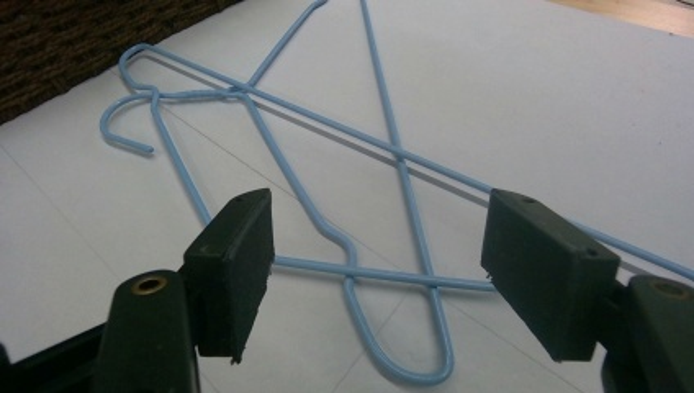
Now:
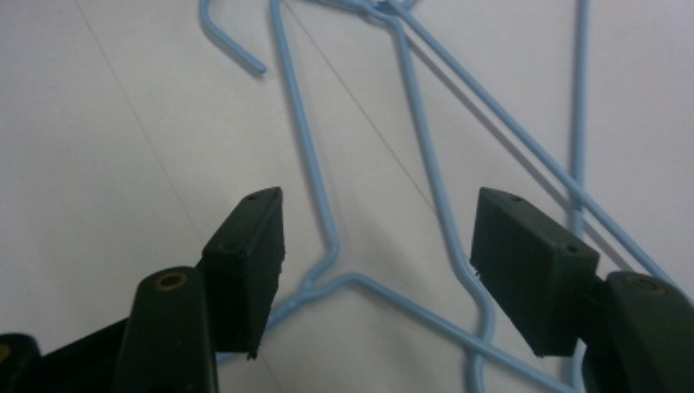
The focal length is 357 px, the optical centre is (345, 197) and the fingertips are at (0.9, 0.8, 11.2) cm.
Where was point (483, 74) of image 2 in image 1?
[315, 106]
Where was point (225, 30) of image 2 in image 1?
[121, 135]
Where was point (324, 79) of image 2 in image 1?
[199, 143]
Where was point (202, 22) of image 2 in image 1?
[104, 135]
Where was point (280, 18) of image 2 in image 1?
[161, 117]
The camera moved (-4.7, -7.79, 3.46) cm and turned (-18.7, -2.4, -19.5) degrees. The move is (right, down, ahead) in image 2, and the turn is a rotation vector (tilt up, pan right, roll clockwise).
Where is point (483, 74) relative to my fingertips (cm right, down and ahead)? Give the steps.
Same point in image 1: (315, 106)
Lens distortion: small
Without the rotation = (315, 106) rotated by (18.7, 2.4, 19.5) degrees = (385, -35)
Shift in y = -35 − 74 = -109 px
Pixels from centre = -35 − 197 = -232 px
Depth = (focal length × move down − pixels from centre × move ahead) / shift = (357 × (-7.79) − (-232) × 3.46) / (-109) = (-2781.03 − (-802.72)) / (-109) = -1978.31 / (-109) = 18.1 cm
Right of the camera = (x − centre x) × depth / focal length = (483 − 345) × 18.1 / 357 = 7.0 cm
Down from the camera = (y − centre y) × depth / focal length = (74 − 197) × 18.1 / 357 = -6.2 cm
From the fingertips = (right, down, depth) − fingertips = (7.0, -6.2, 18.1) − (0.9, 0.8, 11.2) = (6.1, -7.0, 6.9) cm
If I closed now, would that point be between the fingertips? no
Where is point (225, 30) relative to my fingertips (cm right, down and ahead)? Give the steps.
Same point in image 1: (121, 135)
Lens distortion: small
Without the rotation = (121, 135) rotated by (18.7, 2.4, 19.5) degrees = (167, -75)
Shift in y = -75 − 30 = -105 px
Pixels from centre = -75 − 197 = -272 px
Depth = (focal length × move down − pixels from centre × move ahead) / shift = (357 × (-7.79) − (-272) × 3.46) / (-105) = (-2781.03 − (-941.12)) / (-105) = -1839.91 / (-105) = 17.5 cm
Right of the camera ≈ -6.0 cm
Down from the camera ≈ -8.3 cm
From the fingertips = (right, down, depth) − fingertips = (-6.0, -8.3, 17.5) − (0.9, 0.8, 11.2) = (-6.9, -9.1, 6.3) cm
If I closed now, would that point be between the fingertips? no
